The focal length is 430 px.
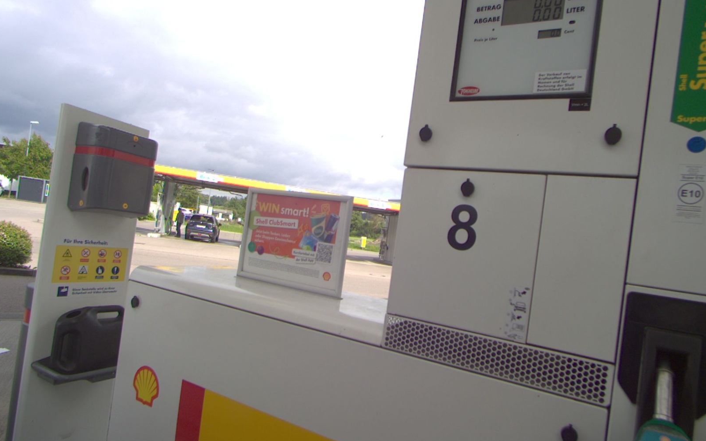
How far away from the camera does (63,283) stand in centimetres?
775

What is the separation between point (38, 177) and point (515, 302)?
5416 cm

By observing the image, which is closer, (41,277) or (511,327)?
(41,277)

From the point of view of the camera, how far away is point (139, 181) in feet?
6.60

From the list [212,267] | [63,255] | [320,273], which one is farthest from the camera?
[320,273]

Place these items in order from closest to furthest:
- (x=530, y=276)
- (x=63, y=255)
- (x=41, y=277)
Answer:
(x=41, y=277), (x=63, y=255), (x=530, y=276)

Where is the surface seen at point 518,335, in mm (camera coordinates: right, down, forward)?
(3572, 2387, 9320)

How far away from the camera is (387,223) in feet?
106

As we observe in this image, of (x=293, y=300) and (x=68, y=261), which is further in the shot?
(x=68, y=261)

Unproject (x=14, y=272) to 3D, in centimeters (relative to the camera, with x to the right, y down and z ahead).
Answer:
(-609, 90, 776)

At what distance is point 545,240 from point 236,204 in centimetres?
2855

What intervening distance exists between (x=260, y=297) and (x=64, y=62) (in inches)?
294

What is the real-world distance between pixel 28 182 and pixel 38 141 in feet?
22.8

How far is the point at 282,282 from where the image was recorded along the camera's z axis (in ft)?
44.2

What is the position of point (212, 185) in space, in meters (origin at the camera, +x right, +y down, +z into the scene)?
(-8.57, -2.03, 26.47)

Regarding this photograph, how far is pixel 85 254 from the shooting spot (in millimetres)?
13335

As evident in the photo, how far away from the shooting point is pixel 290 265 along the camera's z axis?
18885 millimetres

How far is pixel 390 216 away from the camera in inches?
1184

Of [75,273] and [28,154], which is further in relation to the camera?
[28,154]

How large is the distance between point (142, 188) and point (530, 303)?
708 inches

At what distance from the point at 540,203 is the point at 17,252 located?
28.8 metres

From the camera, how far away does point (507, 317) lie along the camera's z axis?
35.4ft

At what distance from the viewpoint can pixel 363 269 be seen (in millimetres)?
22757
